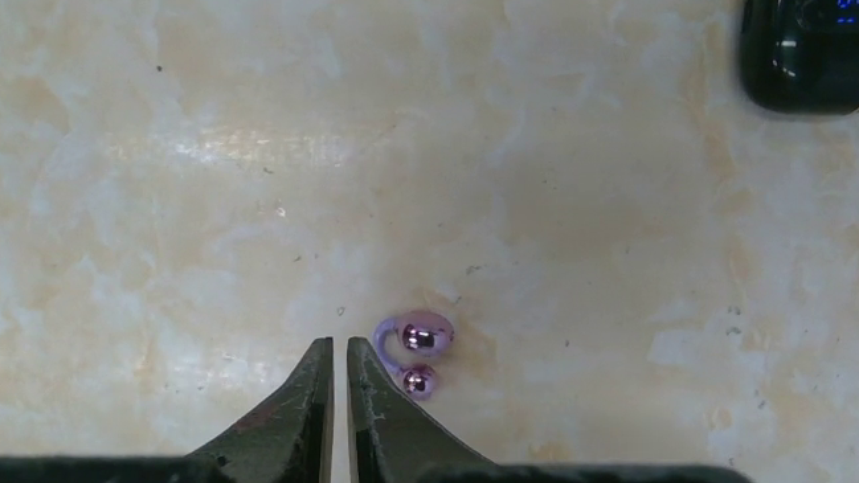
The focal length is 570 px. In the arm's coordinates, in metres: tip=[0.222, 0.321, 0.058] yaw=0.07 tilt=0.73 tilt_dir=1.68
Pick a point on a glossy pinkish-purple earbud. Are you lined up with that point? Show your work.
Glossy pinkish-purple earbud: pixel (417, 344)
Going straight down, the gripper lands at: (348, 313)
Offset right in the picture ≈ 0.023 m
Offset up in the picture ≈ -0.009 m
Picture right, in the arm's axes = (cos(yaw), sin(yaw)) = (cos(0.07), sin(0.07)) = (0.998, 0.070)
Picture up, in the arm's axes = (-sin(yaw), cos(yaw)) = (-0.070, 0.998)
Move = offset right * picture right + offset up * picture up = 0.023 * (0.998, 0.070) + (-0.009) * (-0.070, 0.998) = (0.024, -0.007) m
Target = tip + move = (0.222, 0.321) + (0.024, -0.007) = (0.246, 0.314) m
Length of the move = sqrt(0.024^2 + (-0.007)^2) = 0.025 m
Lined up (within 0.02 m)? 0.025 >= 0.02, so no
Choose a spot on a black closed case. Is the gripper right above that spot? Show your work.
Black closed case: pixel (831, 24)
Going straight down, the gripper lands at: (348, 313)
Offset right in the picture ≈ 0.129 m
Offset up in the picture ≈ 0.086 m
Picture right, in the arm's axes = (cos(yaw), sin(yaw)) = (cos(0.07), sin(0.07)) = (0.998, 0.070)
Picture up, in the arm's axes = (-sin(yaw), cos(yaw)) = (-0.070, 0.998)
Move = offset right * picture right + offset up * picture up = 0.129 * (0.998, 0.070) + 0.086 * (-0.070, 0.998) = (0.123, 0.095) m
Target = tip + move = (0.222, 0.321) + (0.123, 0.095) = (0.345, 0.416) m
Length of the move = sqrt(0.123^2 + 0.095^2) = 0.155 m
Lined up (within 0.02 m)? 0.155 >= 0.02, so no
